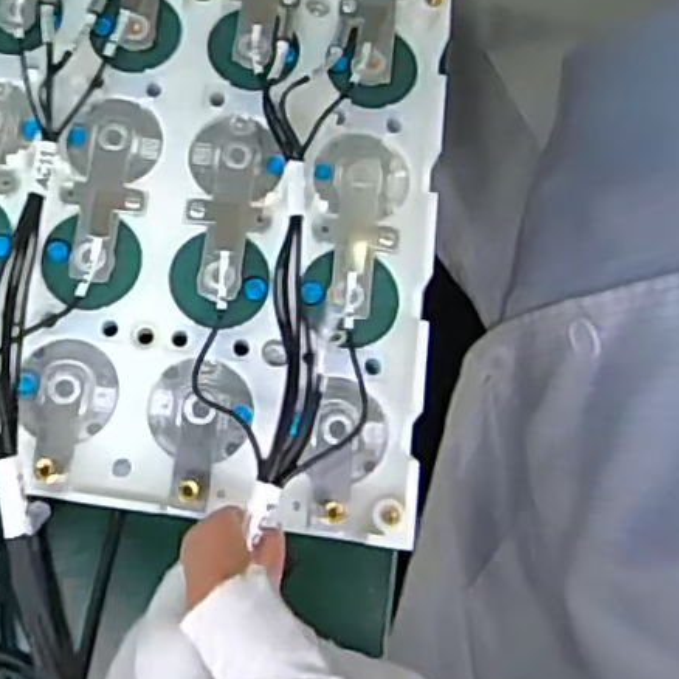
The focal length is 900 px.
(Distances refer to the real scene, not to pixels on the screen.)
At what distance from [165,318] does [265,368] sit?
0.118 ft

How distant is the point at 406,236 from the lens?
0.302m

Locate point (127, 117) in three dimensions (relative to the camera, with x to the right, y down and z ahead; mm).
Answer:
(-72, -76, 296)

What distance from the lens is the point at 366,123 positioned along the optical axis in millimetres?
309

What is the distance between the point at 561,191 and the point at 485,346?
111mm

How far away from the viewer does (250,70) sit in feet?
0.996

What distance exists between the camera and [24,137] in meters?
0.288

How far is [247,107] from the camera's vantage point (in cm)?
30.3

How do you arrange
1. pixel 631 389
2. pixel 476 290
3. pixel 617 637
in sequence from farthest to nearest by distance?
pixel 476 290 → pixel 617 637 → pixel 631 389

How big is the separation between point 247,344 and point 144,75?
100mm

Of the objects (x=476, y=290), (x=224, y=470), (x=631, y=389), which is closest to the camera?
(x=224, y=470)

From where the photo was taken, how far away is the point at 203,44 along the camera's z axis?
0.304 meters

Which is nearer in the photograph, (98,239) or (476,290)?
(98,239)

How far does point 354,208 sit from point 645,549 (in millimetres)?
185

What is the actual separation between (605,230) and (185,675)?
0.274m

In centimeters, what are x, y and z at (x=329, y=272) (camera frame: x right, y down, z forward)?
(-0.3, -2.2, 29.6)

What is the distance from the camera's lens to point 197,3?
0.307m

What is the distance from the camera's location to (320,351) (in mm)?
294

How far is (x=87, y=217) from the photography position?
0.935ft

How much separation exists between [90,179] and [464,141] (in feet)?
0.998

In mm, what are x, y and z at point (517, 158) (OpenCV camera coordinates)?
(104, -107, 537)

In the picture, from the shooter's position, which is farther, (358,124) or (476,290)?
(476,290)

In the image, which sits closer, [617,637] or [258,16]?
[258,16]
